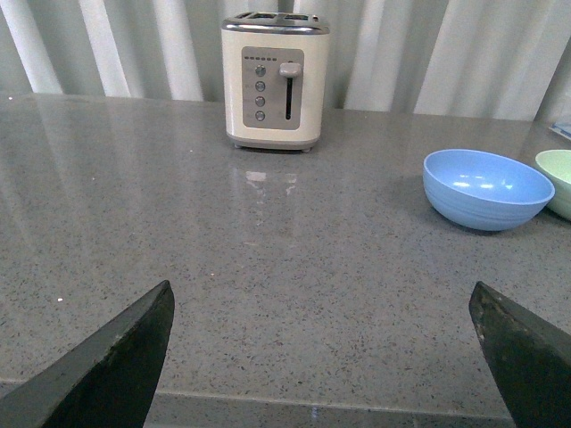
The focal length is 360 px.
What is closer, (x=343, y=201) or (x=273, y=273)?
(x=273, y=273)

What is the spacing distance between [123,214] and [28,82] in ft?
2.219

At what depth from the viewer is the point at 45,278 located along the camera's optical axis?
1.010ft

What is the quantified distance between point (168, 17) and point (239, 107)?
357 millimetres

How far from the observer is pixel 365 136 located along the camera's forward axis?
2.139 ft

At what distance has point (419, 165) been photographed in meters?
0.544

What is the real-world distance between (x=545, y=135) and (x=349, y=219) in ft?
1.825

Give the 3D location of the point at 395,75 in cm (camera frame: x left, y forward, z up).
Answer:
(-23.4, 74.9, 30.5)

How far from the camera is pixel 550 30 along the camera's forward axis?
0.675 meters

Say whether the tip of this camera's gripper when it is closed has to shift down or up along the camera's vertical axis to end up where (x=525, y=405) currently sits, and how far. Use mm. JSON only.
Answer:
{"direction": "down", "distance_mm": 21}

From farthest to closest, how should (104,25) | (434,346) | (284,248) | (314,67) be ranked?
(104,25) > (314,67) > (284,248) > (434,346)

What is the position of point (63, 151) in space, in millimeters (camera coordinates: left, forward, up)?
(345, 551, 107)

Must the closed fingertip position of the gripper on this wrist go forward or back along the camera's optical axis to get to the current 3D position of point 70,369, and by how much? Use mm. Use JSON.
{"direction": "back", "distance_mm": 36}

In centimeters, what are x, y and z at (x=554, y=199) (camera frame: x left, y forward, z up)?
(-31.0, 40.5, 2.3)

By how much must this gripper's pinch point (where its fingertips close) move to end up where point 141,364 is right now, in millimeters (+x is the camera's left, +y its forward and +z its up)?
(42, -20, -12)

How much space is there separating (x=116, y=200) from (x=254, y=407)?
30.8 centimetres

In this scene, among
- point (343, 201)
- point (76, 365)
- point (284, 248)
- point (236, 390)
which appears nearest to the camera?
point (76, 365)

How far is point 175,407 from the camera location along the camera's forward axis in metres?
0.224

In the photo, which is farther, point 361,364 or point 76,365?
point 361,364

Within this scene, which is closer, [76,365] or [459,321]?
[76,365]

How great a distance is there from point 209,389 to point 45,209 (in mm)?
310

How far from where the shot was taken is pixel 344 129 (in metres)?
0.684

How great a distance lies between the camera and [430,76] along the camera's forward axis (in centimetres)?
73.8

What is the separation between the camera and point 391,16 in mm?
683

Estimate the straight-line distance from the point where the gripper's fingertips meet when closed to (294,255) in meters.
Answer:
0.246

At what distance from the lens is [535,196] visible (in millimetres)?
384

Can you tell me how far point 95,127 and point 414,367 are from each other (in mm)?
655
